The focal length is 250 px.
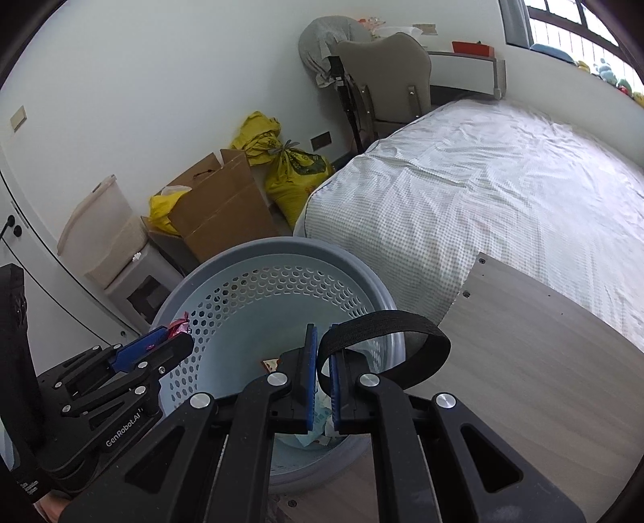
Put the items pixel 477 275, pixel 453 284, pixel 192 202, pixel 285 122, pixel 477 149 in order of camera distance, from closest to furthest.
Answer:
pixel 477 275 < pixel 453 284 < pixel 477 149 < pixel 192 202 < pixel 285 122

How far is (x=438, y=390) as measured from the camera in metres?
0.163

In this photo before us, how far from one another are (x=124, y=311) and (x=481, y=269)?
3.541 ft

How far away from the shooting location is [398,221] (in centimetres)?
42.7

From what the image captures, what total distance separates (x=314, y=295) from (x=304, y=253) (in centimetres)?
7.3

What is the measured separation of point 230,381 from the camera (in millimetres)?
339

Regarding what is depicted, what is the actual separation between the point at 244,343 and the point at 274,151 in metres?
1.040

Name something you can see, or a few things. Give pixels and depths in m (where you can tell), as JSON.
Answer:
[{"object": "black strap", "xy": [386, 322], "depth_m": 0.105}, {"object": "red wrapper", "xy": [178, 326], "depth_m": 0.157}, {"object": "wooden board", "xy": [543, 342]}]

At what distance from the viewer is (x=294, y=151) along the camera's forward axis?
1.168 m

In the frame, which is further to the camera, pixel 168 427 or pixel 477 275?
pixel 477 275

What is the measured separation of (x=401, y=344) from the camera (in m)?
0.179

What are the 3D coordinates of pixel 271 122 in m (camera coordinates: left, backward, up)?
(0.262, -1.104, 0.763)

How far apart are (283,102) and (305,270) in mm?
1291

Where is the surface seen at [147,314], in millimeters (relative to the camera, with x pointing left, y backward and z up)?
(880, -1007, -229)

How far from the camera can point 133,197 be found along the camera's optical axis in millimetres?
858

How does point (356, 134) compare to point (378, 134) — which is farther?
point (356, 134)

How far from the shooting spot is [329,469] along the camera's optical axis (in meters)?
0.125

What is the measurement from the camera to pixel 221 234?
0.965 m
